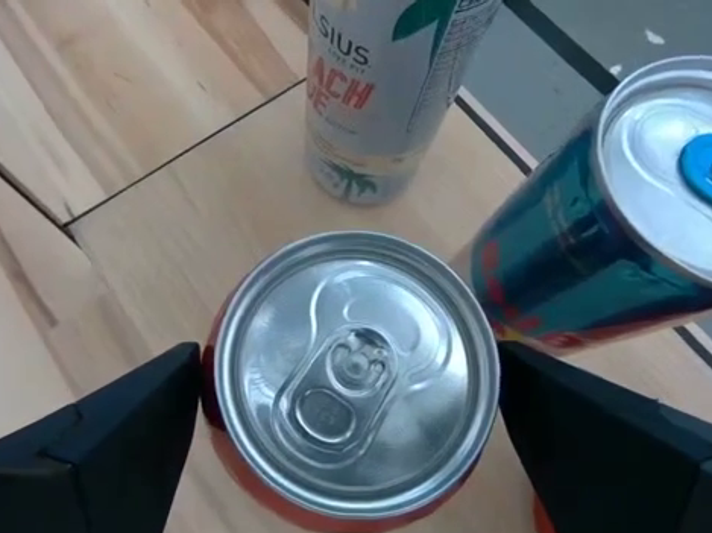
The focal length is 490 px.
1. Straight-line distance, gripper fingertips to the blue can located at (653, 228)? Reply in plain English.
The gap is 2.5 inches.
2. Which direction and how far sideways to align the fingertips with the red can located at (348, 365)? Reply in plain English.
About 0.1 inches to the left.
